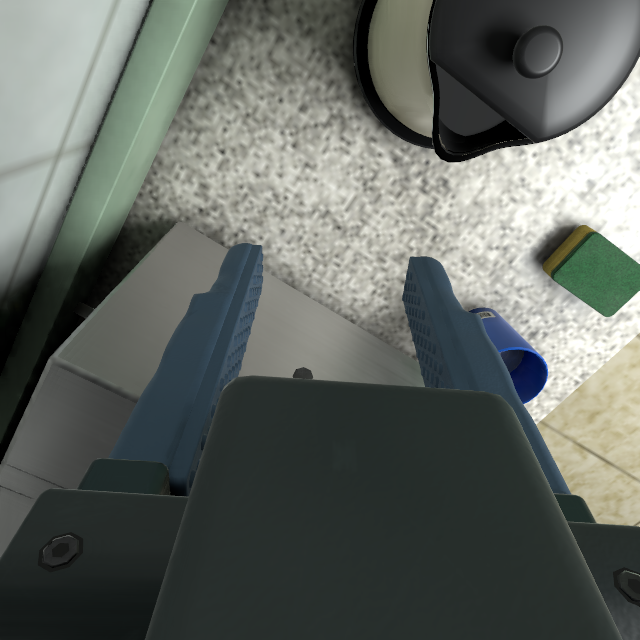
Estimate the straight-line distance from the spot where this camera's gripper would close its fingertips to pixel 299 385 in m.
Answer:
0.120

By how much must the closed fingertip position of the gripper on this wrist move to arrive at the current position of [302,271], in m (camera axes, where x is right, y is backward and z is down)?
(-0.025, -0.392, -0.040)

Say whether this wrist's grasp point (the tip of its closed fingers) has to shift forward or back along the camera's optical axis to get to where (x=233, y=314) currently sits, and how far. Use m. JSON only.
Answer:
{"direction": "back", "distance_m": 0.045}

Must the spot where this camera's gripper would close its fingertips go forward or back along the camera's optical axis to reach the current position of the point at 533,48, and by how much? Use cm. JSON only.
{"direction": "forward", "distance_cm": 7.3}

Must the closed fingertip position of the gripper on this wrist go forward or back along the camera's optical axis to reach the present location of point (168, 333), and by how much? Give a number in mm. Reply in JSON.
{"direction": "forward", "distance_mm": 186}

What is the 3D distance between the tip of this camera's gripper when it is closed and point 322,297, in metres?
0.407

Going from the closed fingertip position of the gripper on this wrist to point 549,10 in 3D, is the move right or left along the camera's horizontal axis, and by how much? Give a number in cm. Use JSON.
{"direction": "right", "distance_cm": 11.4}

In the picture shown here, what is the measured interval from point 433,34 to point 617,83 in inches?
4.26

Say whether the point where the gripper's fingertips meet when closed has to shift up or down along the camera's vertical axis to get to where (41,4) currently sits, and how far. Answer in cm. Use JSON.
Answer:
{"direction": "up", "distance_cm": 14.0}

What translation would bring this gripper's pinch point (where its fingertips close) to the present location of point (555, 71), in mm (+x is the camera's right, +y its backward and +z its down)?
(124, -94, -119)

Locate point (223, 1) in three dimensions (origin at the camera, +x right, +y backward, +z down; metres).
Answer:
(-0.085, -0.419, -0.279)

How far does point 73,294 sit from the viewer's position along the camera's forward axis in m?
0.492

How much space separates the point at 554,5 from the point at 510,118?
56mm

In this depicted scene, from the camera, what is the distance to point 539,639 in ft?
0.099

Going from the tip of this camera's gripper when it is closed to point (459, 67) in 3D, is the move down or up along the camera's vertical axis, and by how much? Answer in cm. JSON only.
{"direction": "up", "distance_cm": 12.3}

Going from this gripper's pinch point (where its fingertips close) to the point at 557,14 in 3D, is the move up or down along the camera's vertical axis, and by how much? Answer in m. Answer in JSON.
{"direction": "up", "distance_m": 0.142}

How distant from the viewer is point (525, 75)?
24.8cm

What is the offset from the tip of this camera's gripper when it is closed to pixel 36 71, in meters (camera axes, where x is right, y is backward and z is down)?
(-0.163, -0.099, -0.122)

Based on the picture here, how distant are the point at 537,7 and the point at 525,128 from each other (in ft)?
0.197

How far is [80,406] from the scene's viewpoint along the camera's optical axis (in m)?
0.290
